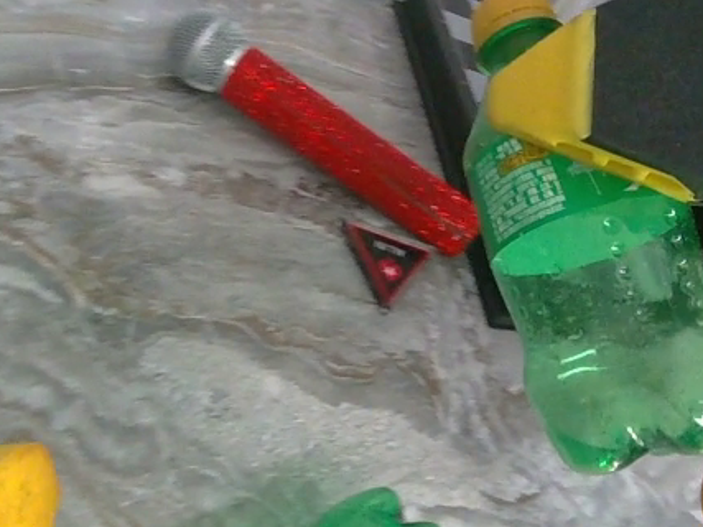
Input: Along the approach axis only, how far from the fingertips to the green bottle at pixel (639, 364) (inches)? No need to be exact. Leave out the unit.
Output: 3
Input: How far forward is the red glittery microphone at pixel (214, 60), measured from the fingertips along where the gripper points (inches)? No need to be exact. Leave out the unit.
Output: 13
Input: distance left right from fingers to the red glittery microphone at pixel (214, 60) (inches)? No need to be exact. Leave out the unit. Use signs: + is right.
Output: -4
